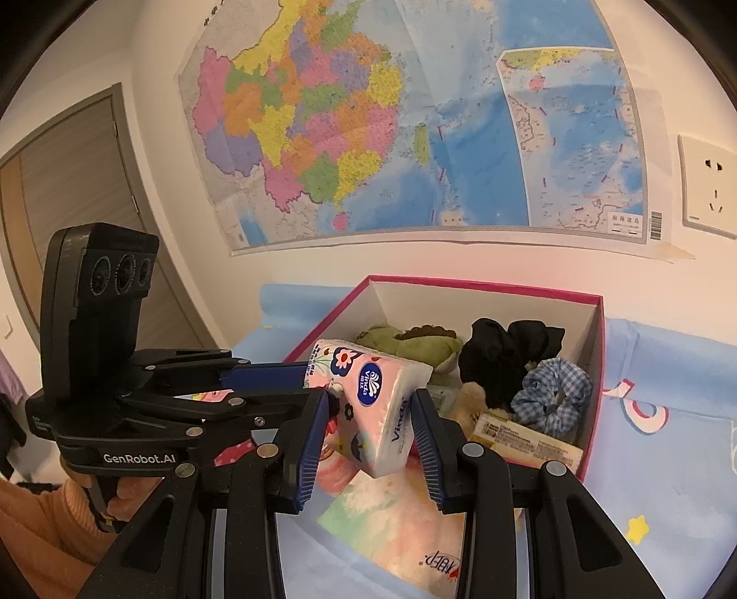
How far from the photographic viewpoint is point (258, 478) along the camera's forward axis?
6.5 cm

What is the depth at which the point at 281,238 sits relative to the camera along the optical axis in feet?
1.795

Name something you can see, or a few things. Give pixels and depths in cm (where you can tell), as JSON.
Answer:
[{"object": "blue checked scrunchie", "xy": [552, 392], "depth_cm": 20.7}, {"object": "pack", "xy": [378, 406], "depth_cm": 11.3}, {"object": "box", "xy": [594, 392]}]

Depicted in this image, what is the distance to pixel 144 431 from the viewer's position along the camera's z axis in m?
0.077

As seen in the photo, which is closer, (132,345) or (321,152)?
(132,345)

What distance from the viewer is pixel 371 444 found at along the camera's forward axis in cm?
11.2

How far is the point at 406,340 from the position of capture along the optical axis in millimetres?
307

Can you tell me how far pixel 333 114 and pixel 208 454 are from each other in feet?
1.292

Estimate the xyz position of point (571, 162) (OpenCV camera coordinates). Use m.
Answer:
(0.187, -0.151, 0.182)

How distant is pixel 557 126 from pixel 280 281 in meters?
0.624

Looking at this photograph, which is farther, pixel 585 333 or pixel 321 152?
pixel 321 152

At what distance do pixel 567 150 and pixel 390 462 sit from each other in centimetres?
28.9

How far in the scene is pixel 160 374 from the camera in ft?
0.444

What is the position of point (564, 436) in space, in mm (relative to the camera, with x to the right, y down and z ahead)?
(163, 94, 184)

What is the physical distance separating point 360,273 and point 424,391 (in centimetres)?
36.5

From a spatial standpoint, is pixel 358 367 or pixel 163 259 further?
pixel 163 259

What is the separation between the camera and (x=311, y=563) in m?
0.180

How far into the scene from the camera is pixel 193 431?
8.5 centimetres
